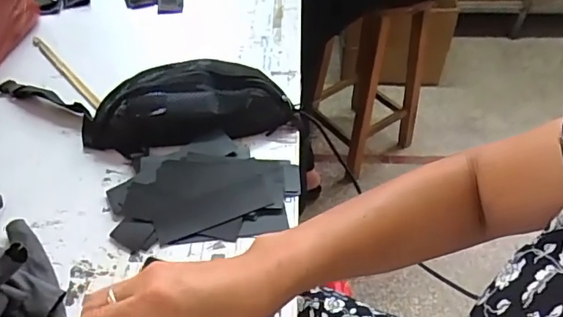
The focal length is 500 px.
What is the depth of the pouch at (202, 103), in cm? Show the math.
Edges: (82, 141), (295, 106)
Real size ~ 31.4 cm
Size in the image = sqrt((295 - 82)**2 + (141 - 106)**2) = 216 px
Depth = focal length * real size / size in the image = 500 * 31.4 / 216 = 72.7 cm
